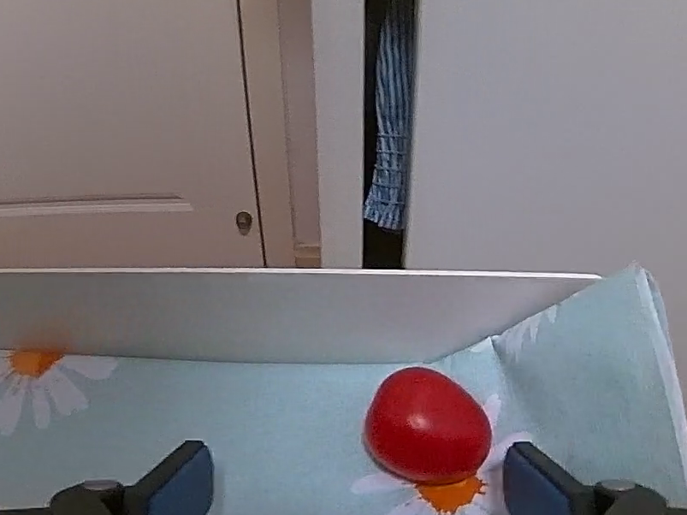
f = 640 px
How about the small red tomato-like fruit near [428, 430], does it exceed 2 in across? Nope.
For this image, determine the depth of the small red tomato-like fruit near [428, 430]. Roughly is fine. 17 cm.
